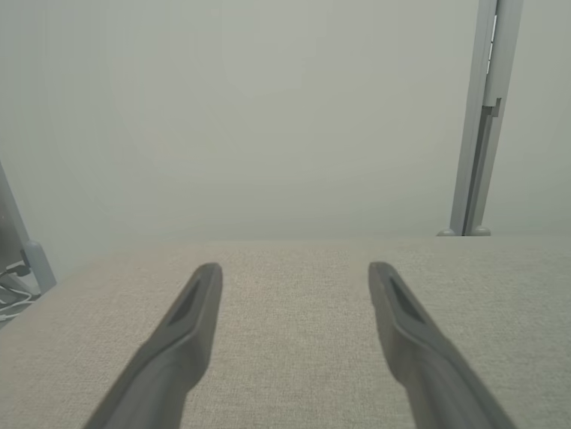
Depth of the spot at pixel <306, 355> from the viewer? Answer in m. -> Looks like 0.268 m.
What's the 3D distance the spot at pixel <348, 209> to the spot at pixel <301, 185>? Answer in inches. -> Best guess: 4.3 in.
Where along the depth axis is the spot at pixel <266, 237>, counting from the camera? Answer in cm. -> Estimated at 78.4 cm.
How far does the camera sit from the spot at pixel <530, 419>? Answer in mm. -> 200 mm.
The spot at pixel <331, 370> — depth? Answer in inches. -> Close to 10.0 in.
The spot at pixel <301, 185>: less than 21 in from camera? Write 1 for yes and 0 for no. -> 0
